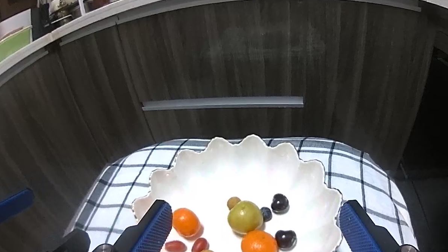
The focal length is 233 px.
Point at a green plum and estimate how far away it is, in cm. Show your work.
Pixel: (244, 217)
Edges: (227, 222), (261, 211)
Apparent span = sqrt((261 - 227)^2 + (222 - 211)^2) = 36 px
Actual span: about 4.7 cm
Depth = focal length * actual span / apparent span = 233 * 4.7 / 36 = 30.4 cm
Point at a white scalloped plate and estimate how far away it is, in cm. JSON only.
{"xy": [215, 162], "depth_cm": 38.7}
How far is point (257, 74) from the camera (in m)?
0.68
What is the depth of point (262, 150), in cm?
38.1
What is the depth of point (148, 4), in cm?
55.2
